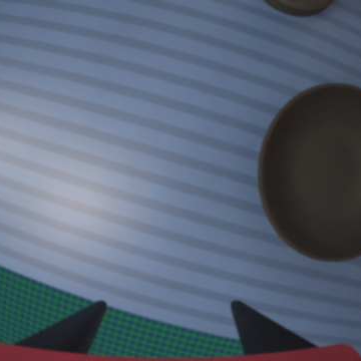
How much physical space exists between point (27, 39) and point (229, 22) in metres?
0.185

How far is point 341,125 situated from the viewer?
0.882ft

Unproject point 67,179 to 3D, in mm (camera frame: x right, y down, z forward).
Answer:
(-98, 0, 278)

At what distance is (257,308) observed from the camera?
0.940 feet

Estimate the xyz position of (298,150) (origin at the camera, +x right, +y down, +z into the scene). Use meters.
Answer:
(0.101, -0.025, 0.274)

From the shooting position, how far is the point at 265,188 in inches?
9.90

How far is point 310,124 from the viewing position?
26.9 cm

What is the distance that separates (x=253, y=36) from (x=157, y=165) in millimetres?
142

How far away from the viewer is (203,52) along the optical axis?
27.2 cm

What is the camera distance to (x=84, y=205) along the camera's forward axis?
279mm

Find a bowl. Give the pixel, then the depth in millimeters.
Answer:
(334, 172), 275 millimeters

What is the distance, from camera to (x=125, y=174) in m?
0.278

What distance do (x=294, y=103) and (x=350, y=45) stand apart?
10.9cm

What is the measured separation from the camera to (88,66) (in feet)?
0.892

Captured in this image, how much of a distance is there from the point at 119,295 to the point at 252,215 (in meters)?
0.137
